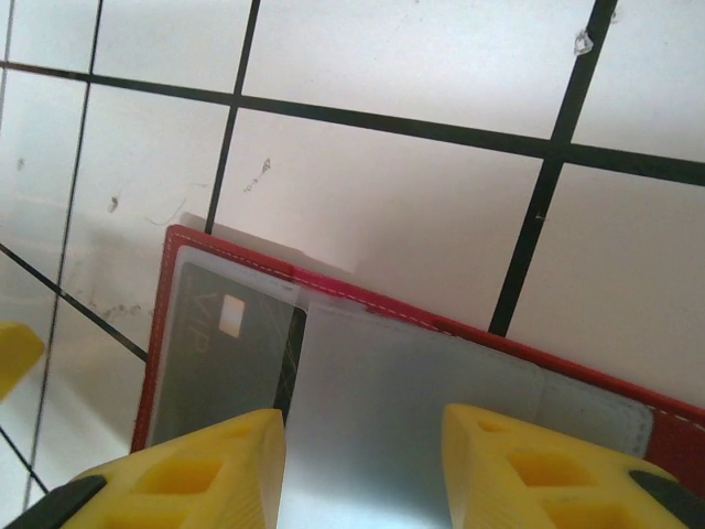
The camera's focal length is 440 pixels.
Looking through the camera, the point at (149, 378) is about 16 cm away.
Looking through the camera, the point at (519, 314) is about 9 cm away.
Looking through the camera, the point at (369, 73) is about 11 cm away.
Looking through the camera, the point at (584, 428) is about 8 cm away.
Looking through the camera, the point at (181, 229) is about 15 cm away.
